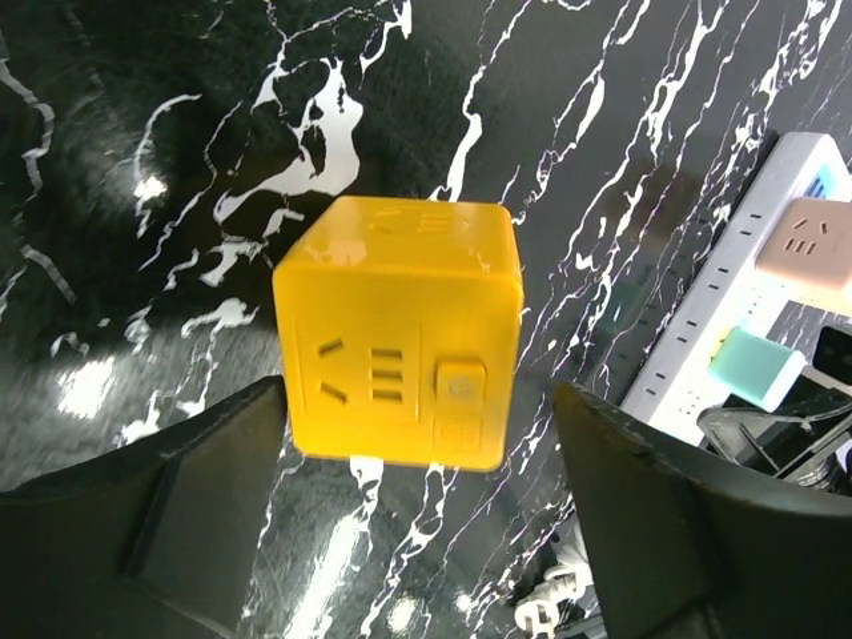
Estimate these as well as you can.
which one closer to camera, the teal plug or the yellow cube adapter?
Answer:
the yellow cube adapter
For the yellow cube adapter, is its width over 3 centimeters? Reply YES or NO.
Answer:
YES
